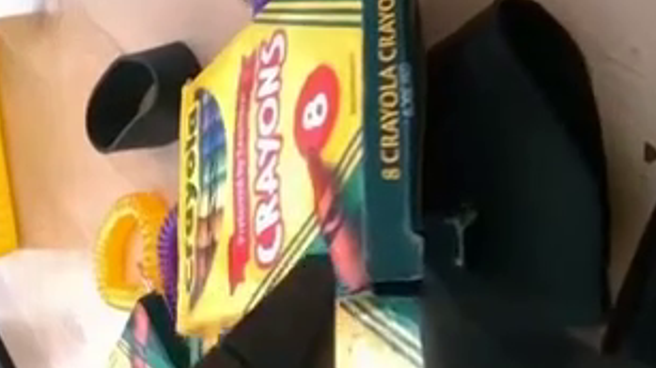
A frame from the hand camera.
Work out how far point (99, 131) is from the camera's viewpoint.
24.1 cm
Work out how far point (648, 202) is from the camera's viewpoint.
12.6 cm
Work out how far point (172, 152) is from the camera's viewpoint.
24.6 cm
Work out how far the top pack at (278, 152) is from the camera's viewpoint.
14.7 cm
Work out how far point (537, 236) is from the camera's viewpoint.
12.6 cm
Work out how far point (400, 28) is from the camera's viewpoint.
12.2 cm
